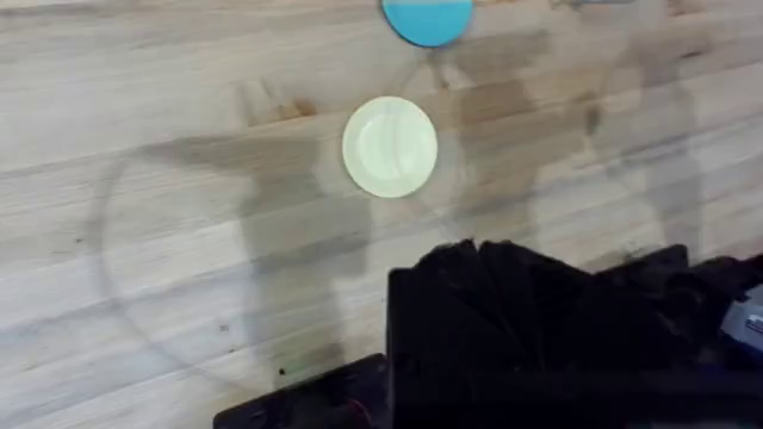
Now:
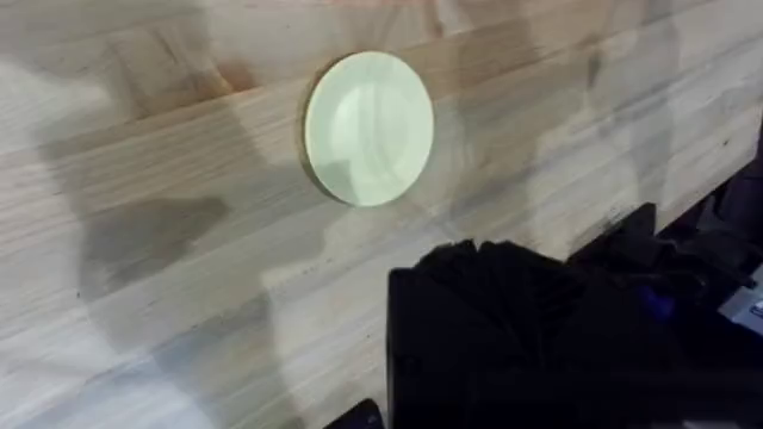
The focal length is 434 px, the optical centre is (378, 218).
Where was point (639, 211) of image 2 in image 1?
[667, 251]
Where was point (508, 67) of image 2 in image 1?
[505, 112]
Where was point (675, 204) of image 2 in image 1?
[720, 252]
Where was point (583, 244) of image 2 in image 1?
[598, 270]
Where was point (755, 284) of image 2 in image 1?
[746, 298]
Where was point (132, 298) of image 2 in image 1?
[229, 230]
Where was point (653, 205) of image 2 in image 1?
[685, 247]
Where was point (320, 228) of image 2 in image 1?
[349, 208]
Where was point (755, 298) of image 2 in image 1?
[747, 312]
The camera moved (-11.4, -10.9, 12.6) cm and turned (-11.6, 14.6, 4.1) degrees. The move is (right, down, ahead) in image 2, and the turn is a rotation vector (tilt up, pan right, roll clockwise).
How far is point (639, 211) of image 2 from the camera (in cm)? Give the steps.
Match in image 1: (667, 251)
Lens distortion: small
Without the rotation = (667, 251) rotated by (11.6, -14.6, -4.1) degrees = (528, 149)
Parallax in x = 528 - 639 = -111 px
Pixels from centre = 528 - 378 = 150 px
Depth = (focal length * move right - pixels from centre * move ahead) / parallax = (434 * (-11.4) - 150 * 12.6) / (-111) = (-4947.6 - 1890) / (-111) = -6837.6 / (-111) = 61.6 cm
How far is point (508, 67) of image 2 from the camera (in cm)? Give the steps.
Match in image 1: (505, 112)
Lens distortion: small
Without the rotation = (505, 112) rotated by (11.6, -14.6, -4.1) degrees = (384, 13)
Parallax in x = 384 - 508 = -124 px
Pixels from centre = 384 - 378 = 6 px
Depth = (focal length * move right - pixels from centre * move ahead) / parallax = (434 * (-11.4) - 6 * 12.6) / (-124) = (-4947.6 - 75.6) / (-124) = -5023.2 / (-124) = 40.5 cm
